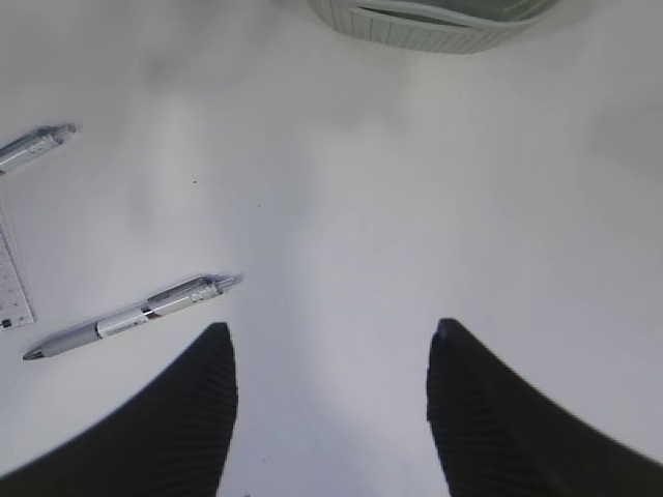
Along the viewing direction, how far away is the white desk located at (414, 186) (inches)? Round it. The z-distance from the camera to the white desk located at (414, 186) is 14 in.
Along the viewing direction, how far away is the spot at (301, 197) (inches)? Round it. The z-distance from the camera to the spot at (301, 197) is 14 in.
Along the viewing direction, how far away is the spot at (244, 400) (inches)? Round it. The z-distance from the camera to the spot at (244, 400) is 14 in.
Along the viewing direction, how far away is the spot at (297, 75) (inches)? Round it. The z-distance from the camera to the spot at (297, 75) is 13 in.
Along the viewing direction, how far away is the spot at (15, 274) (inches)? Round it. The z-distance from the camera to the spot at (15, 274) is 14 in.
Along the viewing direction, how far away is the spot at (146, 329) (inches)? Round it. The z-distance from the camera to the spot at (146, 329) is 14 in.
